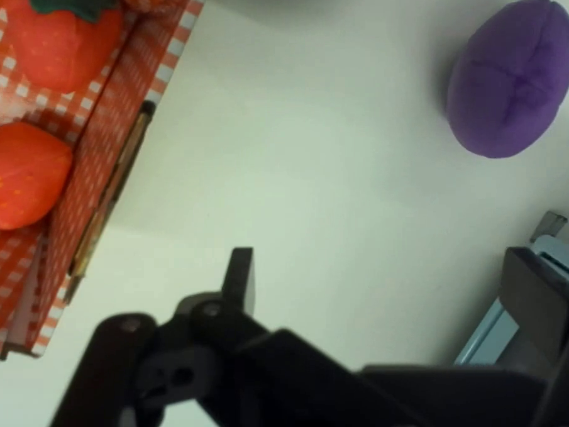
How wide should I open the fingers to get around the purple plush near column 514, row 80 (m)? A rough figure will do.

0.06

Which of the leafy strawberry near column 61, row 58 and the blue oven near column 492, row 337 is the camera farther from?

blue oven

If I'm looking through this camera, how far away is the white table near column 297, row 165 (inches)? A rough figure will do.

11

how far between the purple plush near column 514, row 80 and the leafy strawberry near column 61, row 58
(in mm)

218

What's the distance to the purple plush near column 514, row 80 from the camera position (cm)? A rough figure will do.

24

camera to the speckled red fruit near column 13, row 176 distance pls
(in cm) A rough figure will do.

22

